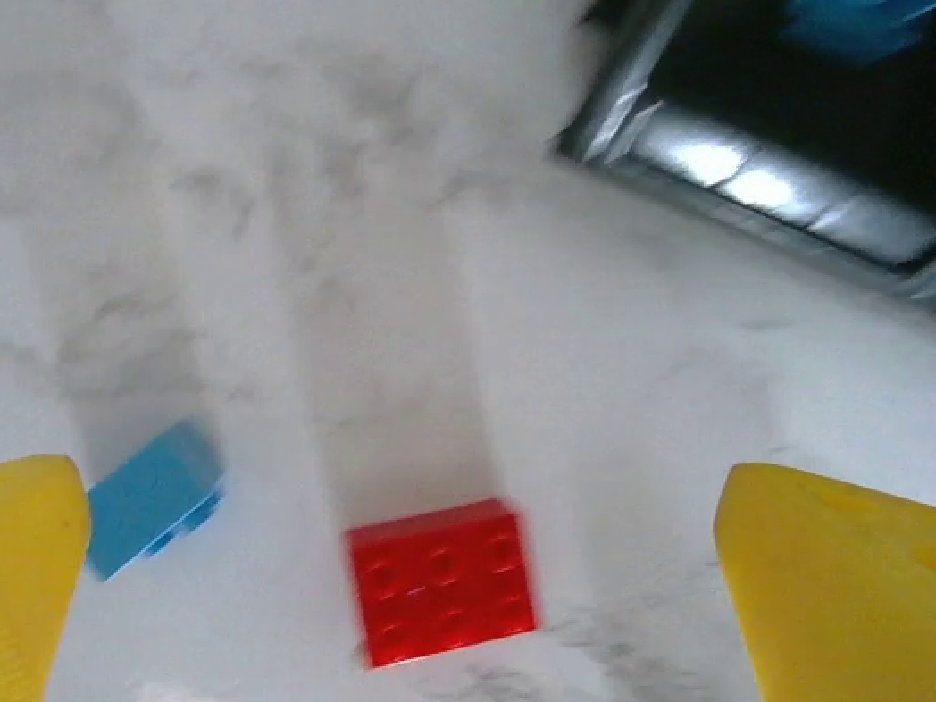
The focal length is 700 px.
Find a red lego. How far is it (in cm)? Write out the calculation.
Pixel: (442, 583)
Edge pixels: (355, 600), (527, 564)
Apparent span = √((527 - 355)² + (600 - 564)²) = 176 px
Physical span ≈ 4.6 cm
Distance from the camera = focal length × physical span / apparent span = 700 × 4.6 / 176 = 18.3 cm
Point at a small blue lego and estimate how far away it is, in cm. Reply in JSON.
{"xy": [150, 499], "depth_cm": 16.6}
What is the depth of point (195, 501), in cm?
16.8
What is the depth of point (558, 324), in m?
0.21
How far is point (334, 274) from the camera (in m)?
0.21
